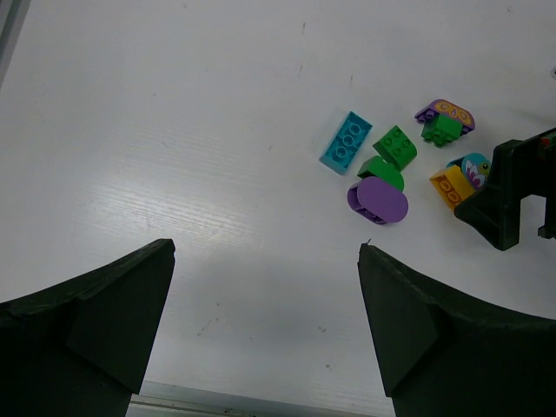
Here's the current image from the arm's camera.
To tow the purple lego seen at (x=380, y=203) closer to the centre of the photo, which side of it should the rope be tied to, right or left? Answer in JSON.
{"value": "left"}
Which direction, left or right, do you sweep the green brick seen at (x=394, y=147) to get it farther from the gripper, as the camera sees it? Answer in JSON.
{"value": "right"}
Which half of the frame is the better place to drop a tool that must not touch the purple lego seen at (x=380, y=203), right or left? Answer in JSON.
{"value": "left"}
